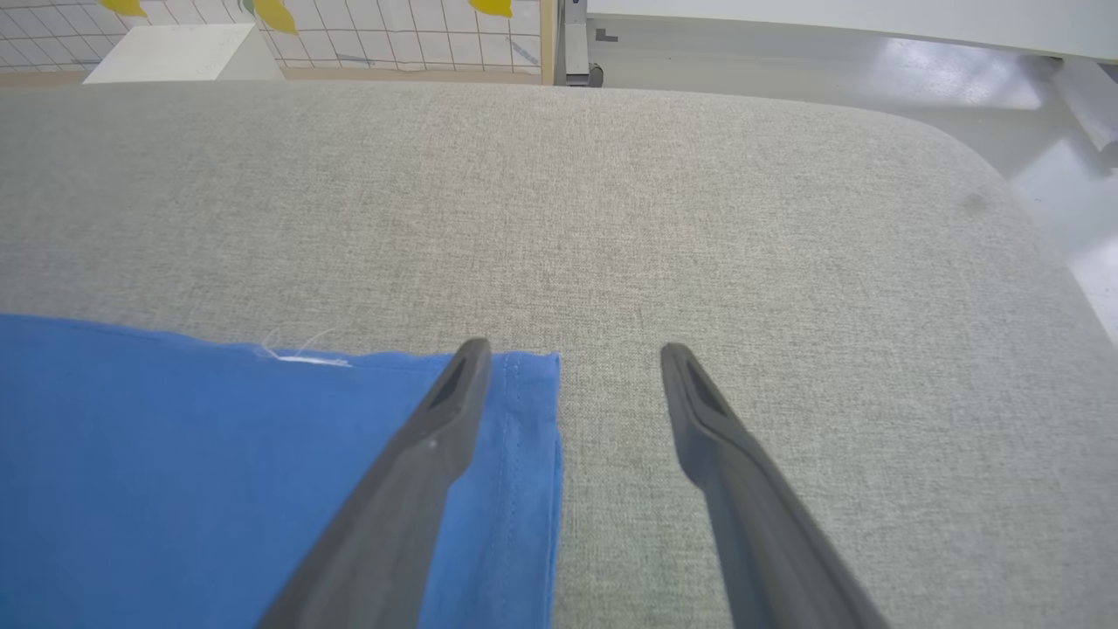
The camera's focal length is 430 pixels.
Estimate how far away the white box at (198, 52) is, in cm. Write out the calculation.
Physical size ≈ 24.9 cm
Opposite edges: (107, 55), (270, 51)
Size in the image = √((270 − 107)² + (55 − 51)²) = 163 px
Distance from the camera = focal length × physical size ÷ size in the image = 430 × 24.9 ÷ 163 = 65.7 cm
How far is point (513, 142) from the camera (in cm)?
23.1
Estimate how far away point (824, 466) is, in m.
0.15
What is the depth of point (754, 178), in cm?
22.4
